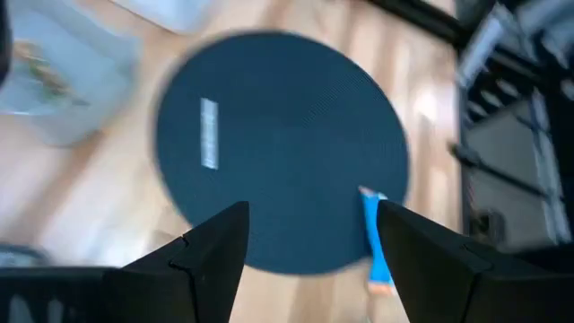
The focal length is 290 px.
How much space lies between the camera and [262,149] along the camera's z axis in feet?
1.284

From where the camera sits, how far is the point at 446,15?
2.118ft

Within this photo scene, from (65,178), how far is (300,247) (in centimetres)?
27.2

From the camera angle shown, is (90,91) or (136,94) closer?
(90,91)

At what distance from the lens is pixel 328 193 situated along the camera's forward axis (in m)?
0.396

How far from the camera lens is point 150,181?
13.11 inches

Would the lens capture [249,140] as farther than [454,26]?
No

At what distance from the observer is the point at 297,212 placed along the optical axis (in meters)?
0.371

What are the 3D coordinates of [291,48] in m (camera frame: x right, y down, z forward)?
(0.003, -0.194, 0.483)

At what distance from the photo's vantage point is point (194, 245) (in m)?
0.070

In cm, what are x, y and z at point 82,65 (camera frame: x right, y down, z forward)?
(-25.7, -12.3, 35.9)

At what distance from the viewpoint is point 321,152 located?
1.372ft

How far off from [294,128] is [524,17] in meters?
0.613

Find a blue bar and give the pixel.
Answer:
(375,244)

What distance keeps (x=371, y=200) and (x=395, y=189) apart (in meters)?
0.056

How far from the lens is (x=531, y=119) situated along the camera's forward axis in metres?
0.706

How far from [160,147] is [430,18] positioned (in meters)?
0.620

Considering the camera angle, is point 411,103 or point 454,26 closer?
point 411,103
